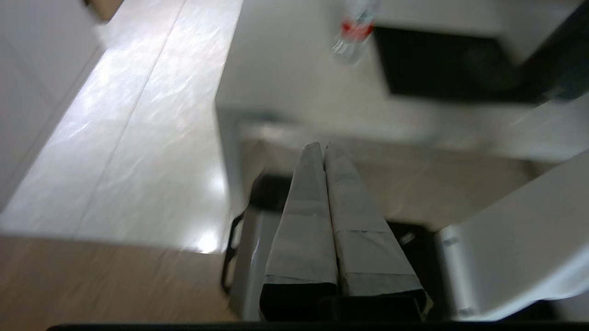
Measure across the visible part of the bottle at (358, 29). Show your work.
Actual span ≈ 6.3 cm
Edge pixels: (341, 24), (370, 33)
Apparent span = √((370 - 341)² + (33 - 24)²) = 30 px
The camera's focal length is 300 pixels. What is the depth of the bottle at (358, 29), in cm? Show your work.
Distance from the camera = focal length · actual span / apparent span = 300 · 6.3 / 30 = 63.0 cm
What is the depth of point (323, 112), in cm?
58.9
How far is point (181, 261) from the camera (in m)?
1.210
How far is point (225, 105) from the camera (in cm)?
57.0
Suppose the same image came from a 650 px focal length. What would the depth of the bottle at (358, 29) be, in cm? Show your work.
Distance from the camera = focal length · actual span / apparent span = 650 · 6.3 / 30 = 136.5 cm
